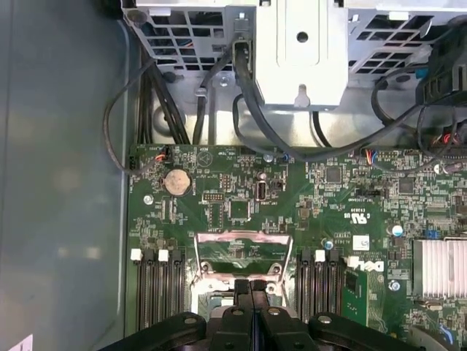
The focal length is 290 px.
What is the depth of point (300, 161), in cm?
23.0
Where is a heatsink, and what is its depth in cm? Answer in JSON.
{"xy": [441, 267], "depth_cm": 21.6}
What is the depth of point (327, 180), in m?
0.23
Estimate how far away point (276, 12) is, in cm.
15.1
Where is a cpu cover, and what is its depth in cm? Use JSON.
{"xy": [244, 237], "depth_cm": 22.8}
